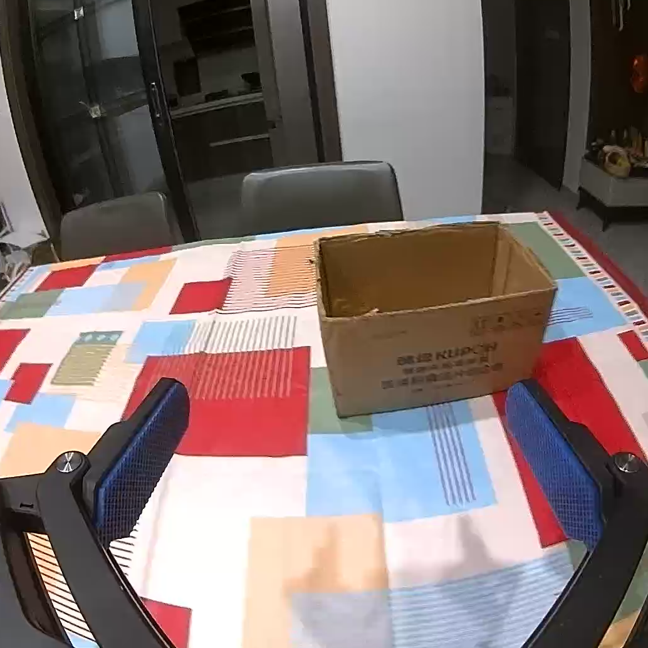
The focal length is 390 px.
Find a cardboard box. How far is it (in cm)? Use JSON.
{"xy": [437, 314], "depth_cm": 33.4}
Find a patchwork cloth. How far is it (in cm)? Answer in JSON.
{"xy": [297, 531], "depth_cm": 30.3}
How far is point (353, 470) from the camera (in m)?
0.358
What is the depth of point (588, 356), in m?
0.442
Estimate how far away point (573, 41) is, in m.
2.020
